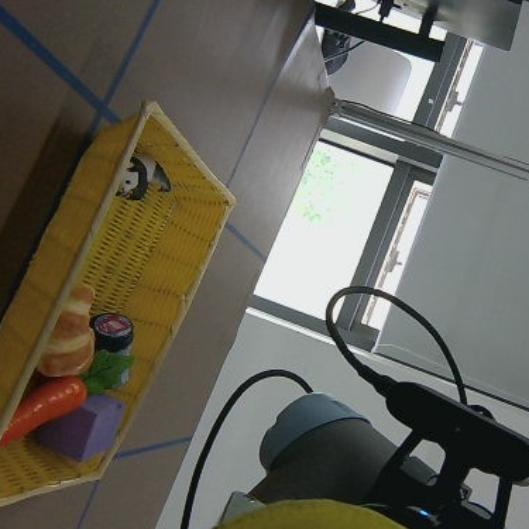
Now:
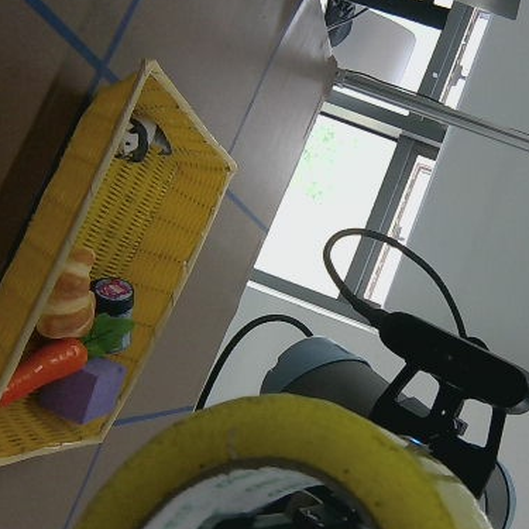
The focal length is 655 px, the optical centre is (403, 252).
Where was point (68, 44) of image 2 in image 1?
[70, 87]
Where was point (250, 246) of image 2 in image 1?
[248, 275]
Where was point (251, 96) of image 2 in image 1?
[250, 129]
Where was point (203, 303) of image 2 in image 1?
[201, 335]
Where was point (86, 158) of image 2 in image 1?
[87, 198]
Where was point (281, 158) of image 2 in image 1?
[279, 189]
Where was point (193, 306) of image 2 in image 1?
[191, 338]
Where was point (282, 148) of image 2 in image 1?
[280, 179]
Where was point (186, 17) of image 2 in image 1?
[186, 56]
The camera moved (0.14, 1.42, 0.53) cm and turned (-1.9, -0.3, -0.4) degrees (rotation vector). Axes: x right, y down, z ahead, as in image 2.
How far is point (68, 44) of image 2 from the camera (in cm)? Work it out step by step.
Same point in image 1: (70, 87)
Lens distortion: small
With the camera's turn undone = (70, 87) rotated by (1.9, 0.3, 0.4) degrees = (73, 62)
Disparity in y = 62 - 44 = 18 px
Pixels from centre = 62 - 252 = -190 px
Depth = (focal length * move down - pixels from centre * move ahead) / disparity = (655 * 1.42 - (-190) * 0.53) / 18 = (930.1 - (-100.7)) / 18 = 1030.8 / 18 = 57.3 cm
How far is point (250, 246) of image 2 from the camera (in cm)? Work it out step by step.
Same point in image 1: (248, 275)
Lens distortion: small
With the camera's turn undone = (248, 275) rotated by (1.9, 0.3, 0.4) degrees = (252, 252)
Disparity in y = 252 - 246 = 6 px, too small to triangulate
Depth ≈ 134.8 cm
